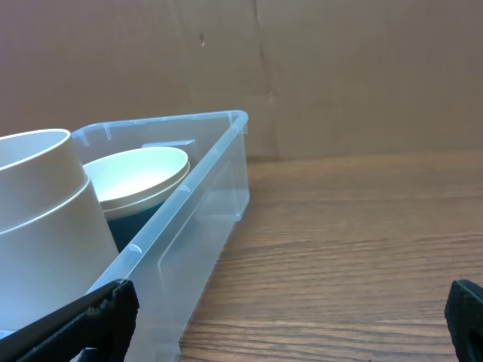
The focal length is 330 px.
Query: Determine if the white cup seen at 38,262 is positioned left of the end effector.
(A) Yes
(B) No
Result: A
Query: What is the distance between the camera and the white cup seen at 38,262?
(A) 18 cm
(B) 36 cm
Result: A
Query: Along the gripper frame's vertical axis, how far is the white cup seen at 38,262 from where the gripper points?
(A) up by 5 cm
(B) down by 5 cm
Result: B
